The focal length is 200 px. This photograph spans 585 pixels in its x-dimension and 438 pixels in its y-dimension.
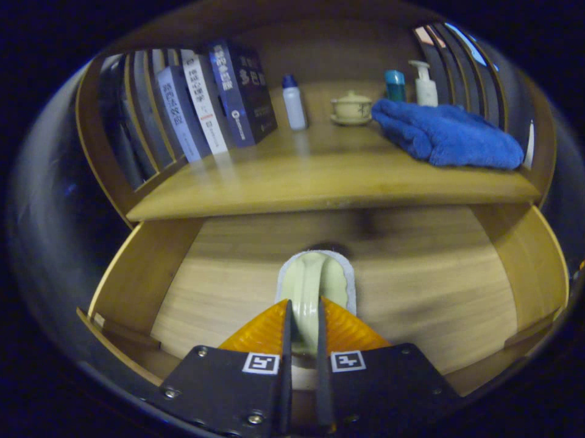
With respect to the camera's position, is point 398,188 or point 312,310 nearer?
point 312,310

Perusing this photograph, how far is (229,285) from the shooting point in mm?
241

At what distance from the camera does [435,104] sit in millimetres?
245

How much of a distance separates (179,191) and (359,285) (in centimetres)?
25.7

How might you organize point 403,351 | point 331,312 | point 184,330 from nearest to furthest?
point 403,351, point 331,312, point 184,330

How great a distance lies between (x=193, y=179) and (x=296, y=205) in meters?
0.174

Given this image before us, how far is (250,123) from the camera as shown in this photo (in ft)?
0.944

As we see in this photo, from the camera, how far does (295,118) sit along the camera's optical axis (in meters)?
0.326

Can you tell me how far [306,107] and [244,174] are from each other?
0.970ft

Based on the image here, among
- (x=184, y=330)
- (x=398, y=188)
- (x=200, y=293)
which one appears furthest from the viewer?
(x=200, y=293)

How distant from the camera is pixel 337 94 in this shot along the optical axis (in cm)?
35.1

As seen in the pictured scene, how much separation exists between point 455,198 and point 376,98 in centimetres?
36.3

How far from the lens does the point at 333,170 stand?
0.603 feet

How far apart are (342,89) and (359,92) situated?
40 mm

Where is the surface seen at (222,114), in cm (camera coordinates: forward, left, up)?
(28.7, 12.4, 21.1)

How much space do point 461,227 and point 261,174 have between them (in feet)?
0.992

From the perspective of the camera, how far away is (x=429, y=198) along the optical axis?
0.131 meters

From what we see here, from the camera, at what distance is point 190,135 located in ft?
0.948

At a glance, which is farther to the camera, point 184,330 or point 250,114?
point 250,114

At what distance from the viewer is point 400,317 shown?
162 mm

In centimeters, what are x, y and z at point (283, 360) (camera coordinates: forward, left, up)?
(6.4, 0.5, -6.9)

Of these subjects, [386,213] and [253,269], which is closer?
[253,269]

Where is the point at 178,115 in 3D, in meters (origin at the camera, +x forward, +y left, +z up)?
(0.258, 0.200, 0.207)
